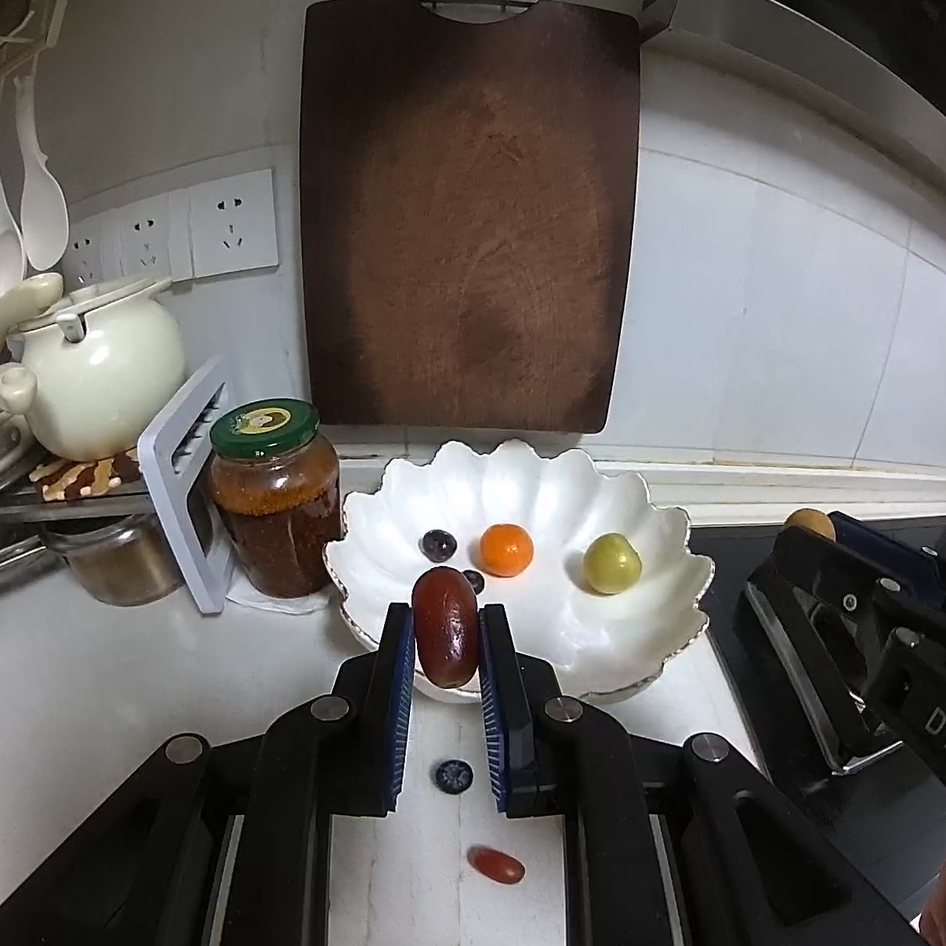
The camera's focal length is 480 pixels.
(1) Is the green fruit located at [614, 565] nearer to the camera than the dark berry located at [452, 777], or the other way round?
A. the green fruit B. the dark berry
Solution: B.
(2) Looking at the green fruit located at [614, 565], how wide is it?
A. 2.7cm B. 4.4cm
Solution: B.
